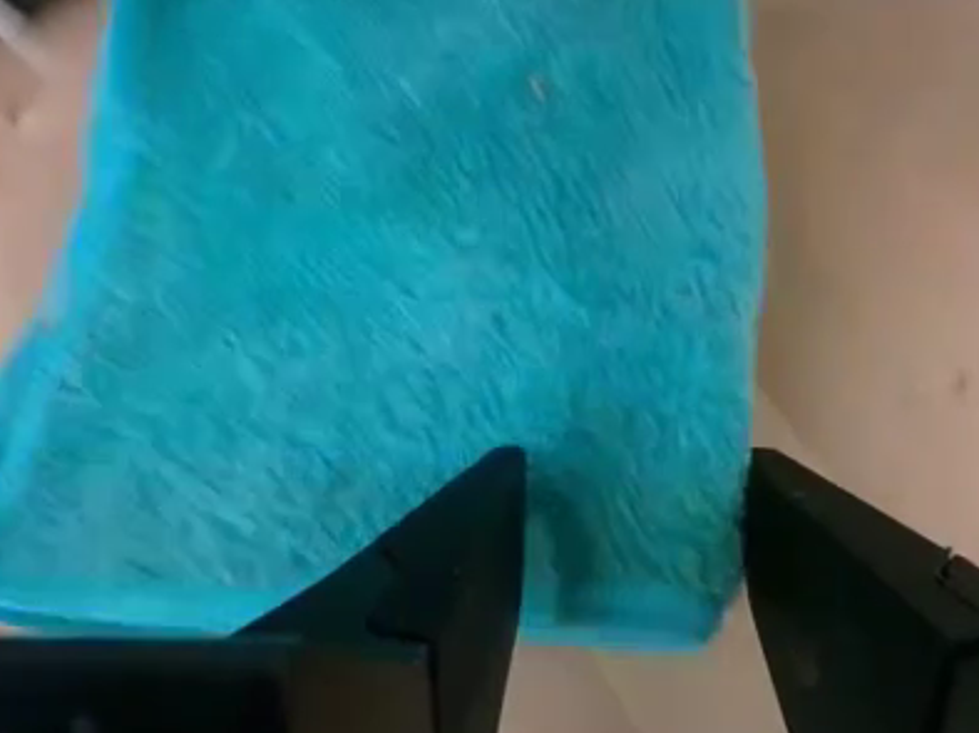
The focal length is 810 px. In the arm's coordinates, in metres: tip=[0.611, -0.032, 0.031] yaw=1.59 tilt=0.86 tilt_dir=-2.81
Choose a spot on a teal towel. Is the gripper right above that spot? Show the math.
Teal towel: pixel (413, 259)
Where the gripper would land: (641, 485)
Gap right in the image ~ -0.037 m
Gap up in the image ~ 0.043 m
Image right, in the arm's axes = (cos(yaw), sin(yaw)) = (cos(1.59), sin(1.59)) = (-0.019, 1.000)
Image up, in the arm's axes = (-sin(yaw), cos(yaw)) = (-1.000, -0.019)
Move = gap right * image right + gap up * image up = -0.037 * (-0.019, 1.000) + 0.043 * (-1.000, -0.019) = (-0.042, -0.038) m
New position = tip + move = (0.611, -0.032) + (-0.042, -0.038) = (0.569, -0.070) m
Distance to move = sqrt((-0.042)**2 + (-0.038)**2) = 0.057 m
Lined up (within 0.02 m)? 0.057 >= 0.02, so no
